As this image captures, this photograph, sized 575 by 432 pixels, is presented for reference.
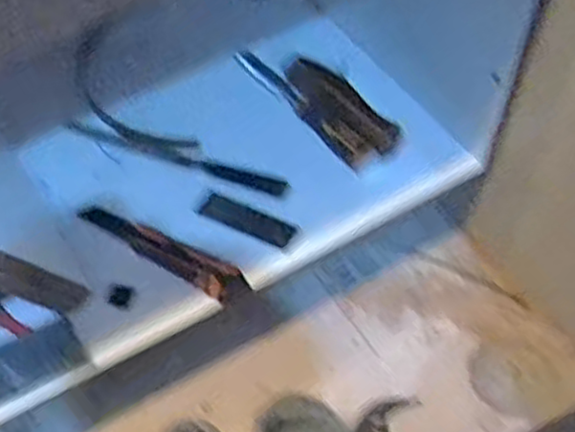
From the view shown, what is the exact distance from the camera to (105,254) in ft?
2.863

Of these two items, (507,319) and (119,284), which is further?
(507,319)

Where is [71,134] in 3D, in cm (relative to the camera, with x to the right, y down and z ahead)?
(-29.9, -11.1, 101.0)

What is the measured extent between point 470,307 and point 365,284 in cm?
14.7

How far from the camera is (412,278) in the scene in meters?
1.038

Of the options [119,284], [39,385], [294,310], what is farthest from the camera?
[294,310]

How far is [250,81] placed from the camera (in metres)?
1.032

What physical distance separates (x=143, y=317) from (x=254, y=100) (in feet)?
1.167

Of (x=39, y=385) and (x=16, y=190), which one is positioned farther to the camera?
(x=16, y=190)

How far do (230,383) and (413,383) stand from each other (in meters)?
0.240

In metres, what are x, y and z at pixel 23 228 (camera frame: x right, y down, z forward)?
(-0.329, 0.016, 0.898)

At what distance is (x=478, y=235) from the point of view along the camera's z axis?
109.4 centimetres

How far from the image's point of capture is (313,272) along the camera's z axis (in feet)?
3.443

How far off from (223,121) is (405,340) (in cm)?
38.8

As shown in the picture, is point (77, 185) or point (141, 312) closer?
point (141, 312)

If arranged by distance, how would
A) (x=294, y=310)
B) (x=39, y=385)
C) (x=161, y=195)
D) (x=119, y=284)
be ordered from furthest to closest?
(x=294, y=310)
(x=161, y=195)
(x=119, y=284)
(x=39, y=385)

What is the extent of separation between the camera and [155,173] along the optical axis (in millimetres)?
962

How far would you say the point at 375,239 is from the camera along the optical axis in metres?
1.103

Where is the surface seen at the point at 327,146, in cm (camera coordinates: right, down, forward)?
(5.2, -9.0, 97.3)

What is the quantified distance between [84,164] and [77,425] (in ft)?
1.124

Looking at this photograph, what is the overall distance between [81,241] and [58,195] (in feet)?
0.282

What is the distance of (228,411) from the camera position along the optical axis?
93.5 cm

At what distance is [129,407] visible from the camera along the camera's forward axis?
915 millimetres
